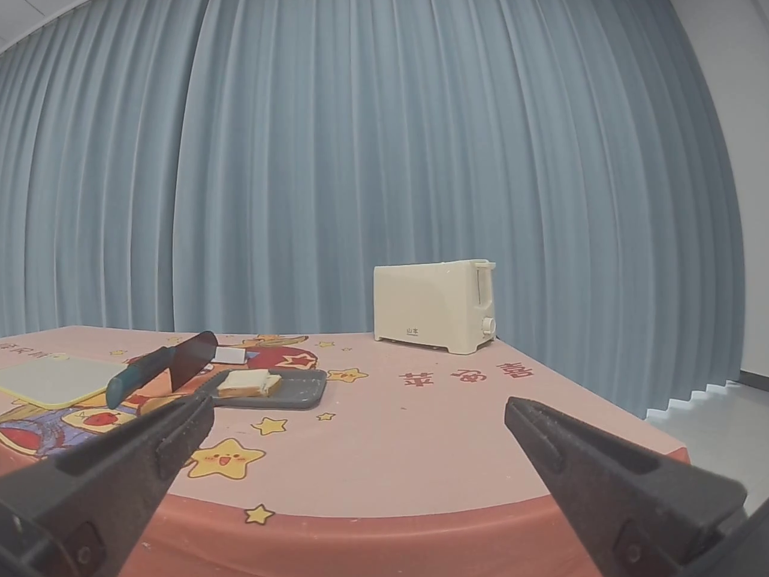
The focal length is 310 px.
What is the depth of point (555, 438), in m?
0.072
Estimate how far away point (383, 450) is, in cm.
24.2
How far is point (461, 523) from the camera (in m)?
0.146
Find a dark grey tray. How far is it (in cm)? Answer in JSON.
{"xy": [292, 399], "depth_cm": 33.2}
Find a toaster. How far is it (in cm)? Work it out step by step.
Position in the image: (424, 303)
Endpoints: (374, 307), (494, 306)
Apparent size = √((494 − 374)² + (307 − 306)²) = 120 px
True size ≈ 23.8 cm
Distance from the camera = focal length × true size / apparent size = 310 × 23.8 / 120 = 61.5 cm
